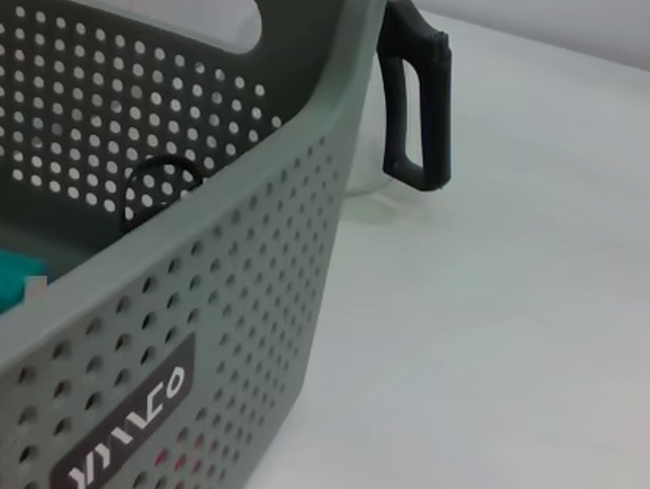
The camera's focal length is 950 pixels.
(1) So how far is the spot at column 278, row 337 from the spot at column 455, row 30?
(A) 43.9 cm (B) 64.5 cm
Solution: (B) 64.5 cm
(2) the spot at column 323, row 436 vs the spot at column 455, row 30, which is further away
(A) the spot at column 323, row 436 (B) the spot at column 455, row 30
Solution: (B) the spot at column 455, row 30
(3) What distance is the spot at column 155, row 121 from the camera at?
(A) 18.1 cm (B) 27.7 cm (C) 64.8 cm (D) 42.4 cm
Solution: (D) 42.4 cm
(4) Quick one: depth of the spot at column 494, row 436?
(A) 23.7 cm (B) 41.8 cm
Solution: (B) 41.8 cm
(5) the depth at the spot at column 182, row 116?
(A) 13.7 cm (B) 23.8 cm (C) 41.5 cm (D) 72.2 cm
Solution: (C) 41.5 cm
